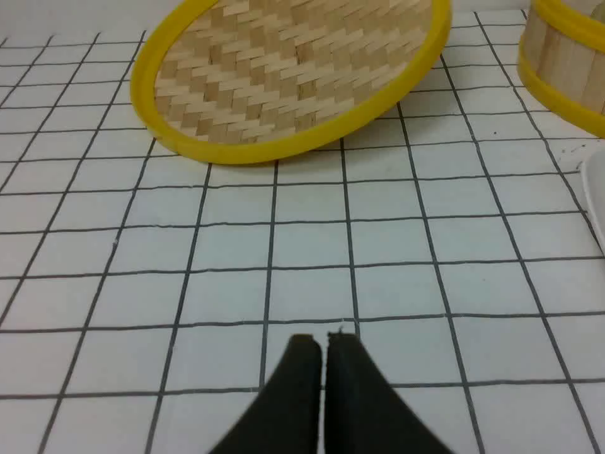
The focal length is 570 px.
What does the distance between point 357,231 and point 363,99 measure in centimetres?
9.8

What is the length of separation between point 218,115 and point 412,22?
16.5 centimetres

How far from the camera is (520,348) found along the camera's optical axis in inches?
11.10

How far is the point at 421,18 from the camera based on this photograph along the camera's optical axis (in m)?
0.43

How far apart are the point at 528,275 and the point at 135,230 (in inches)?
9.34

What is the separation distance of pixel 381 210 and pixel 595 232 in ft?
0.40

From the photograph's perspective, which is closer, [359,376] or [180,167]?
[359,376]

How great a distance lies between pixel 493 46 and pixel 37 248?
1.386ft

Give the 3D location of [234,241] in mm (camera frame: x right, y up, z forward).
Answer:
(-42, -9, 350)

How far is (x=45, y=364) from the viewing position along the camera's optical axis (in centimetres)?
28.7

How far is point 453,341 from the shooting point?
286 mm

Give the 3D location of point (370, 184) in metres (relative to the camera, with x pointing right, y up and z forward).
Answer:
(0.046, 0.029, 0.386)

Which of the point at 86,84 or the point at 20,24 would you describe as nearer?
the point at 86,84

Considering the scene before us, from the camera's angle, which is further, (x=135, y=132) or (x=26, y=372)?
(x=135, y=132)

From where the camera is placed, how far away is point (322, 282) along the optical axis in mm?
321

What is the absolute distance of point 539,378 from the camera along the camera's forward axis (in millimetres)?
269

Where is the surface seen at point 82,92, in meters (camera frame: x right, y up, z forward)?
(-0.187, 0.115, 0.492)

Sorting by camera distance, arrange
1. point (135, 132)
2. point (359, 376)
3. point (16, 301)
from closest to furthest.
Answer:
1. point (359, 376)
2. point (16, 301)
3. point (135, 132)

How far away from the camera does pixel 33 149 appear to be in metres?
0.43

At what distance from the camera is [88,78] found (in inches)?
20.13

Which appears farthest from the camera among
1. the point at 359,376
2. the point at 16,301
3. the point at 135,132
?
the point at 135,132

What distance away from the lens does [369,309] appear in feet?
1.00

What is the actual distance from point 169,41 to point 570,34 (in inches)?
12.48
